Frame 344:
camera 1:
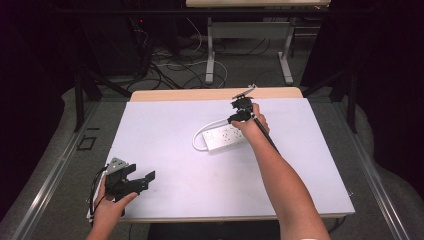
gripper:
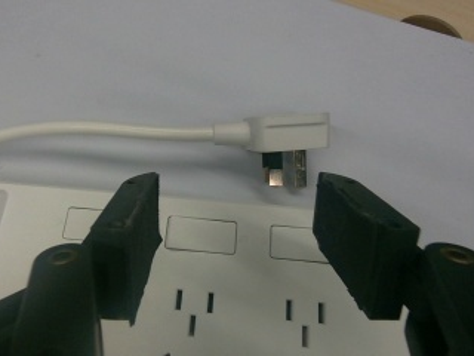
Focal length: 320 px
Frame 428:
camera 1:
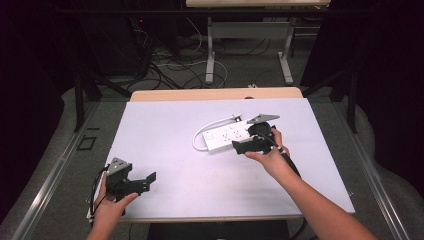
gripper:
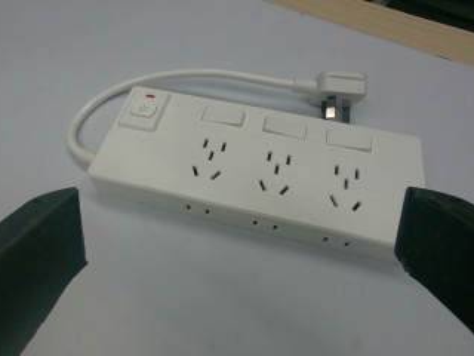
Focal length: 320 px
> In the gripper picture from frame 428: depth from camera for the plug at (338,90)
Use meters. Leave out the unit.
0.244
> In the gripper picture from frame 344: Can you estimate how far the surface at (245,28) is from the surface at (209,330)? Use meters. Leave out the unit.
0.171
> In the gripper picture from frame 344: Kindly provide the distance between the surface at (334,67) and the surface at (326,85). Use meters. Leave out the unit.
0.013
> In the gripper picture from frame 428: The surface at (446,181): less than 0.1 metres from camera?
no
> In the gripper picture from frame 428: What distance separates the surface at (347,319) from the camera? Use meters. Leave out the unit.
0.190
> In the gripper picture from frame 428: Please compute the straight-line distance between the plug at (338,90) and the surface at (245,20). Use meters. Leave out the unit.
0.154
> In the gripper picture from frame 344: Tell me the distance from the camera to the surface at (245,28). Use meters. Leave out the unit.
0.201
